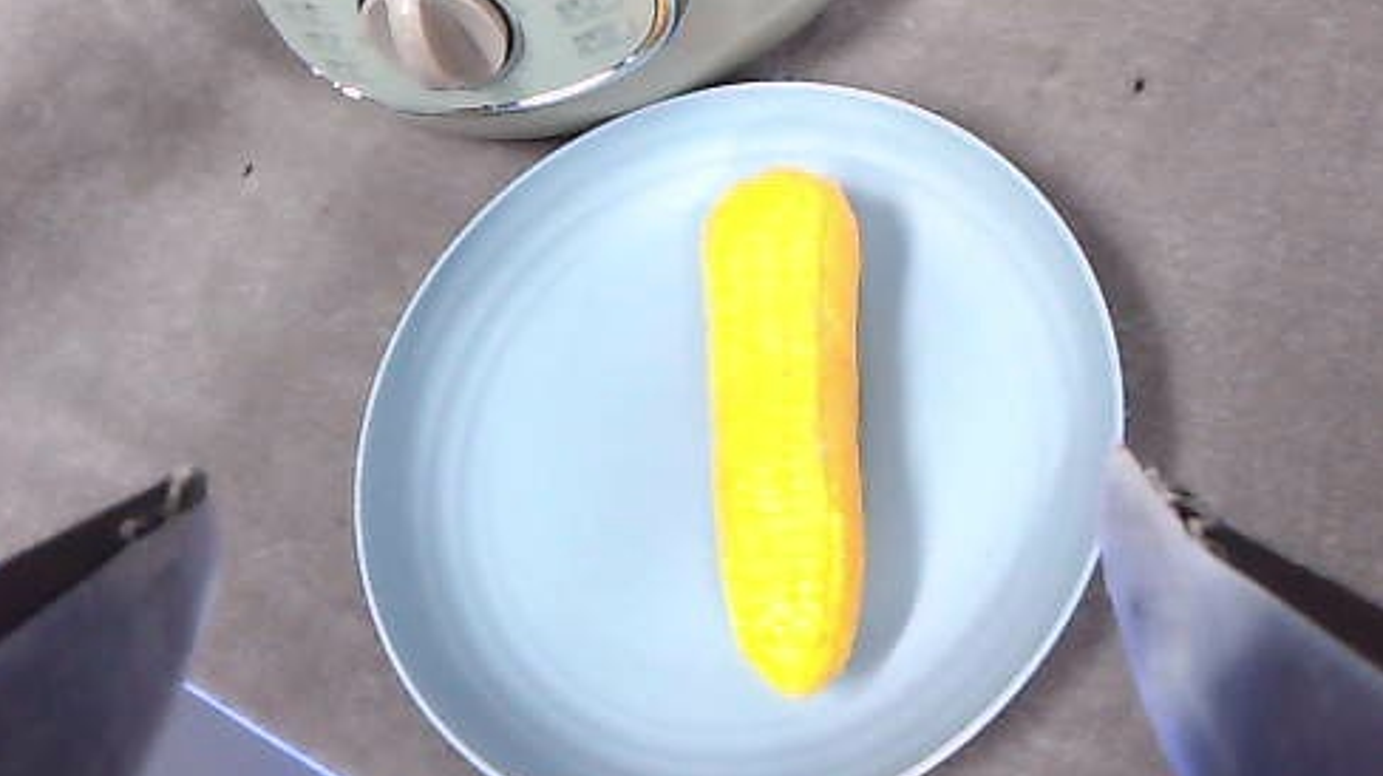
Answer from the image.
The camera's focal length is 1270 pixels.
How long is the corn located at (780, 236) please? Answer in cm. That's around 12.9 cm.
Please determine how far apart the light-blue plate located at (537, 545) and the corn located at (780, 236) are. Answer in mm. Around 107 mm.
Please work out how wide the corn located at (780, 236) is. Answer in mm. 35 mm
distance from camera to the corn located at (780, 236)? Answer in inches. It's about 12.7 in away.
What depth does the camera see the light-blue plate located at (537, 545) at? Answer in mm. Around 346 mm.
